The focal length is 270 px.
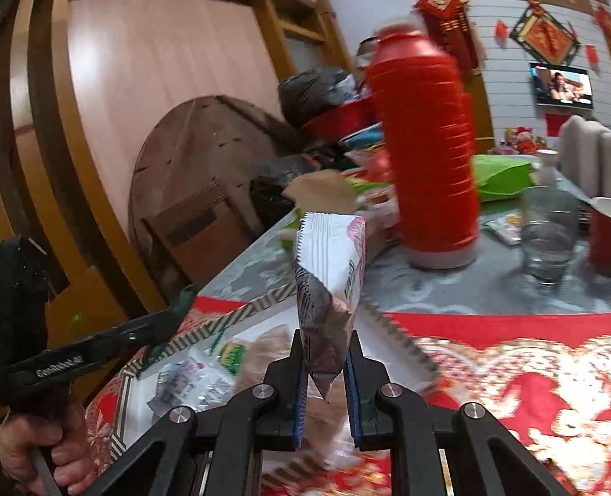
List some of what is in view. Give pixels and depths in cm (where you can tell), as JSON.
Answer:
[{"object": "red embroidered cloth", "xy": [537, 375], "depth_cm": 15.3}, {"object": "tall red thermos", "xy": [428, 156], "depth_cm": 29.6}, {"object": "glass", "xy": [546, 239]}]

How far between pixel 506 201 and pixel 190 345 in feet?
2.121

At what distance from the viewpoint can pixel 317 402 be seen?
0.153m

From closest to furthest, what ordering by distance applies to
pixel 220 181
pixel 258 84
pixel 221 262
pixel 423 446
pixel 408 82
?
pixel 423 446, pixel 408 82, pixel 221 262, pixel 220 181, pixel 258 84

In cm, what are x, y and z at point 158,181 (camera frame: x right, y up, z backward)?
(-57.3, 26.8, -92.6)

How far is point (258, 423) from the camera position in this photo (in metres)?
0.064

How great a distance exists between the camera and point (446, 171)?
294mm

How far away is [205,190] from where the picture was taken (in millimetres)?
990

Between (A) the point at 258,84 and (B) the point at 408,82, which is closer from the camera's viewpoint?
(B) the point at 408,82

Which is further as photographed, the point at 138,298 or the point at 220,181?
the point at 220,181

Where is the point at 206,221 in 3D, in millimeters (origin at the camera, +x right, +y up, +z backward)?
(-377, 105, -981)

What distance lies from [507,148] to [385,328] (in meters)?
2.700

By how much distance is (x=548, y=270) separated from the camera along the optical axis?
9.01 inches

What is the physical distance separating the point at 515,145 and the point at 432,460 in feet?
9.686

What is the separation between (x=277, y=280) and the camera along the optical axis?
474mm

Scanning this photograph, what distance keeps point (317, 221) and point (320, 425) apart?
13.7cm

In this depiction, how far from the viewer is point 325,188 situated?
421 mm

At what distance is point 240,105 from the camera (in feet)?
4.386
